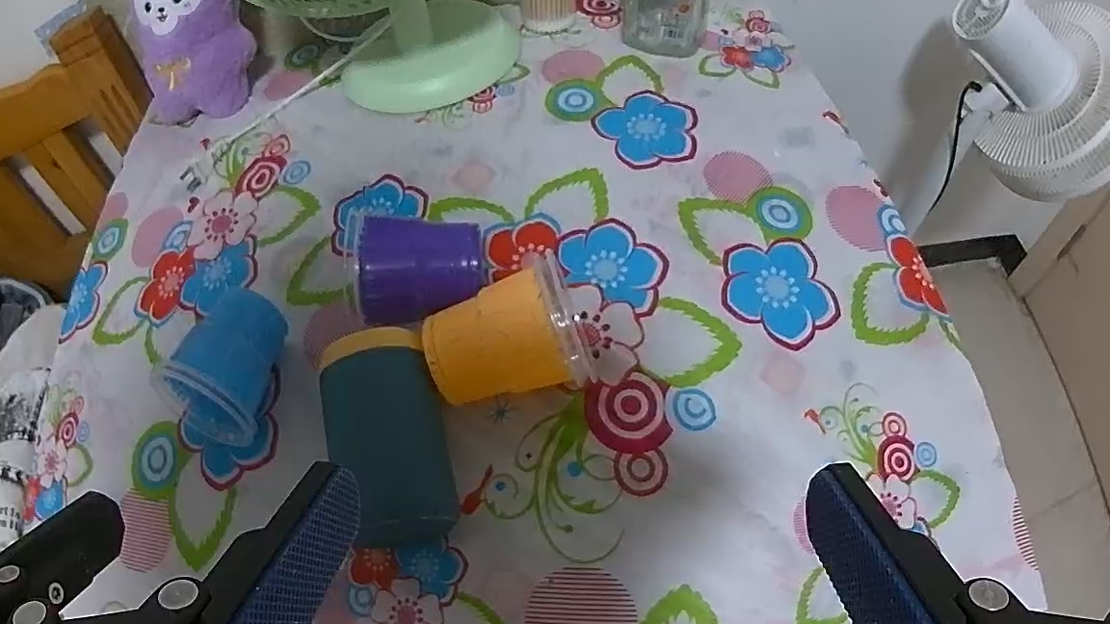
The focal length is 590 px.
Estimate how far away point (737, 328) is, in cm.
36.7
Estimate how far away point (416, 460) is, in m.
0.278
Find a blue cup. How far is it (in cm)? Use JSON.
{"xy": [219, 367], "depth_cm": 29.5}
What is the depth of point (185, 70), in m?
0.454
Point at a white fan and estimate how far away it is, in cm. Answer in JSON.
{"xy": [1065, 115], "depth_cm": 50.2}
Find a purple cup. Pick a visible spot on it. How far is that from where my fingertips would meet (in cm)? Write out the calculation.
Where the fingertips would meet: at (585, 470), depth ≈ 12.9 cm
Purple cup: at (411, 271), depth ≈ 33.1 cm
Ahead = object depth - fingertip depth = 33.1 - 12.9 = 20.2 cm
Right of the fingertips ≈ -9.8 cm
Down from the fingertips ≈ -5.7 cm
Total distance = √(ahead² + right² + down²) = √(20.2² + (-9.8)² + (-5.7)²) = 23.2 cm
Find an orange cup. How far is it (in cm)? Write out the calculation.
Pixel: (508, 340)
Opposite edges: (430, 370), (572, 317)
Size in the image = √((572 - 430)² + (370 - 317)²) = 152 px
Physical size ≈ 8.1 cm
Depth = focal length · physical size / size in the image = 590 · 8.1 / 152 = 31.4 cm
